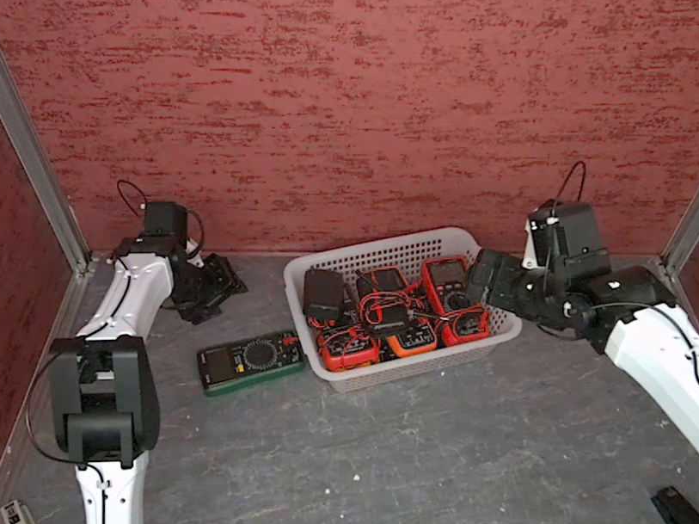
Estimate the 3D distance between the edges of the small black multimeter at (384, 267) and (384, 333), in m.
0.126
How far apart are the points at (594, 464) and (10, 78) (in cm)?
108.9
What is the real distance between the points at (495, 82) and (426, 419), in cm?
54.6
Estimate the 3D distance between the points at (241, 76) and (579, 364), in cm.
73.8
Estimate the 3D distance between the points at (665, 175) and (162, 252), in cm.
89.5
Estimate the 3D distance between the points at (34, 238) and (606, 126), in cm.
101.6
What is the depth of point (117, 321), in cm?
67.0
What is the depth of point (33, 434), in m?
1.006
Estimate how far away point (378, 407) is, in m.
1.020
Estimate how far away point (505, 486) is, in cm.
93.5
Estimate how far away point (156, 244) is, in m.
0.808
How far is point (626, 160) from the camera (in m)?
1.098
